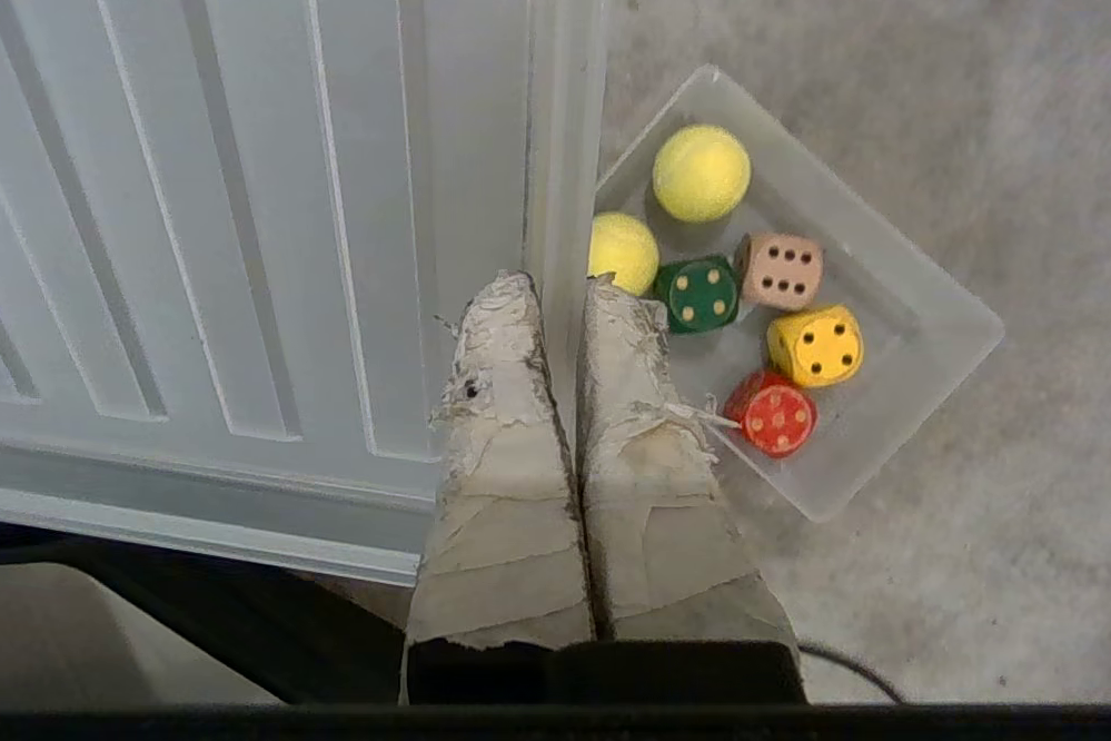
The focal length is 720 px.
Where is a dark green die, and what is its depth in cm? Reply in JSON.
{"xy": [697, 288], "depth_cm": 48.1}
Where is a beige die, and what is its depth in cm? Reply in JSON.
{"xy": [776, 258], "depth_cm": 47.8}
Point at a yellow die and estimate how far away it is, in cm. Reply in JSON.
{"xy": [816, 342], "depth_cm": 48.1}
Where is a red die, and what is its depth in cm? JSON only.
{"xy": [772, 411], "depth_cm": 48.7}
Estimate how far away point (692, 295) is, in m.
0.48
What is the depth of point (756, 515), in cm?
54.5
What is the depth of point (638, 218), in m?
0.53
